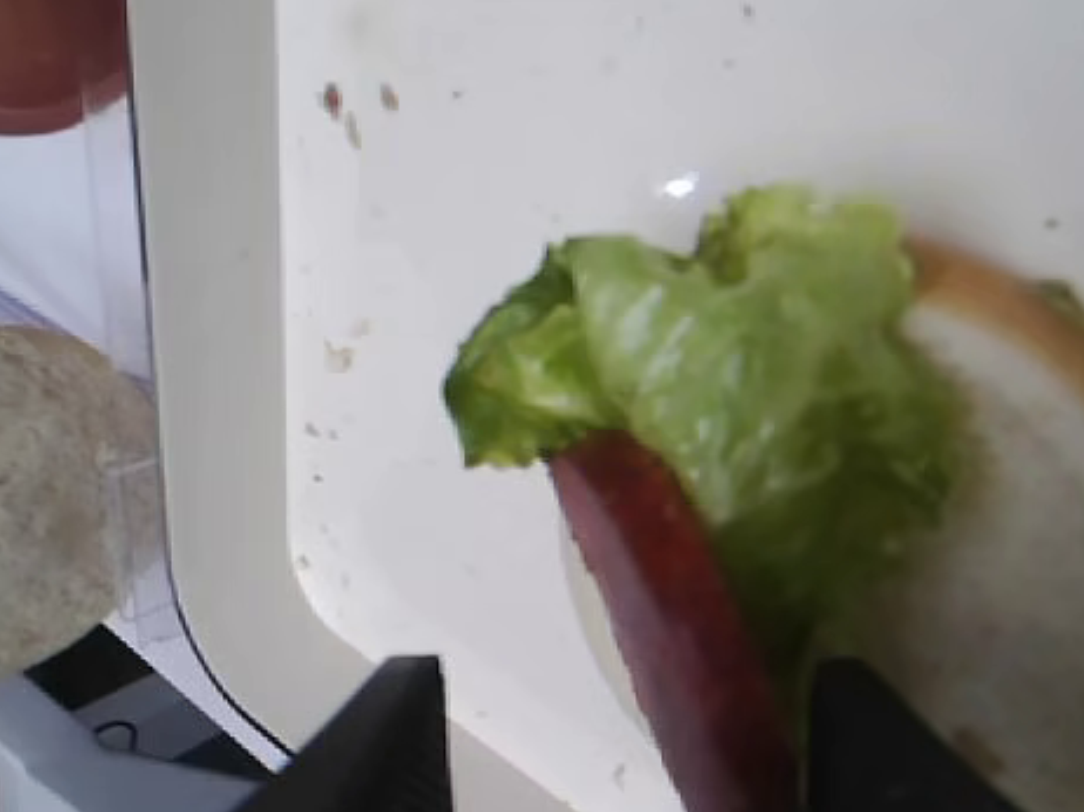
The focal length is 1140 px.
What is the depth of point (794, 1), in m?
0.14
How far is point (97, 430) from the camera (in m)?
0.26
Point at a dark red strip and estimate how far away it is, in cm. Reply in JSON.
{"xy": [686, 653], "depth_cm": 11.6}
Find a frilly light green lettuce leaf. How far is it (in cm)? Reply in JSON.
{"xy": [733, 360], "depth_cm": 11.6}
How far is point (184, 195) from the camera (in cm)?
21.5
